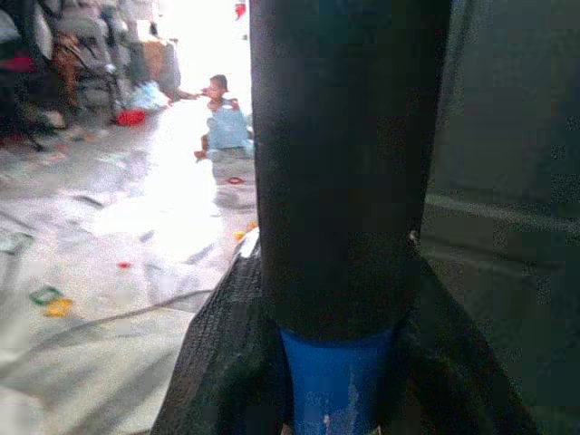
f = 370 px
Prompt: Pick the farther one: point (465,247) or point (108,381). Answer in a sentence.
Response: I think point (108,381).

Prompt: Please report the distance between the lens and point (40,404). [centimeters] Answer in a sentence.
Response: The depth is 95.0 cm.

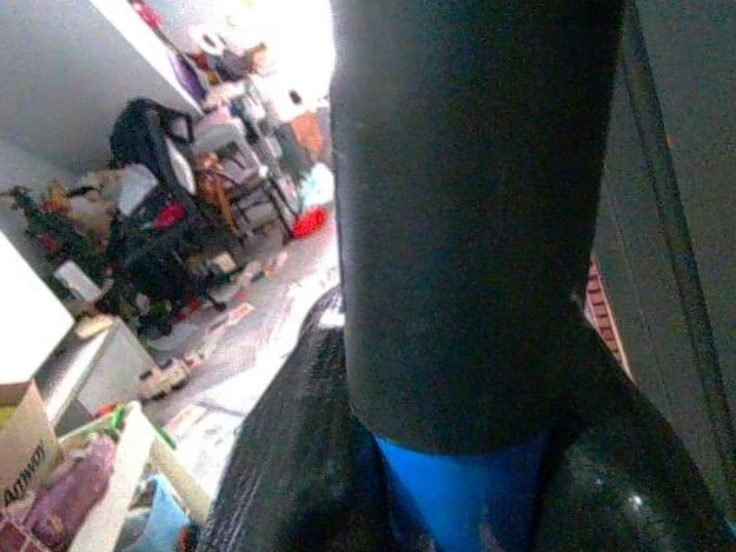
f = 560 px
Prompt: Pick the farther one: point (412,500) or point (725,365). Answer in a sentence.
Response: I think point (725,365).

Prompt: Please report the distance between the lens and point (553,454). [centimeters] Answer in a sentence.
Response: The depth is 6.2 cm.

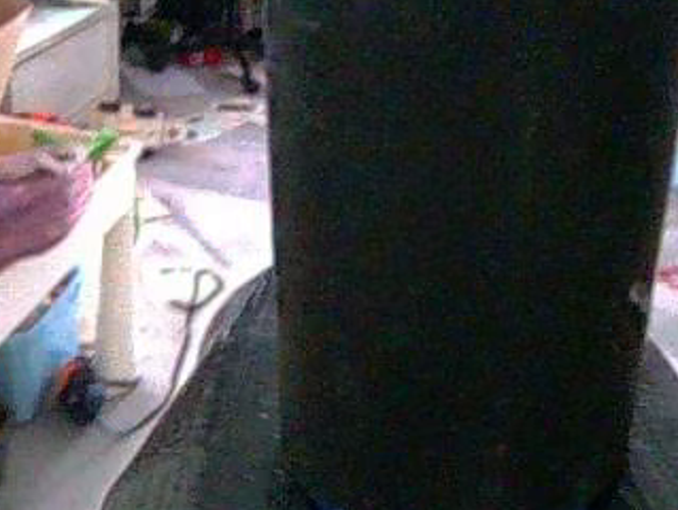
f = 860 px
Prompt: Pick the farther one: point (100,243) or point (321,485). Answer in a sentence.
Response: I think point (100,243).

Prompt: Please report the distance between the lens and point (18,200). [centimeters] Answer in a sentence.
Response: The depth is 90.5 cm.

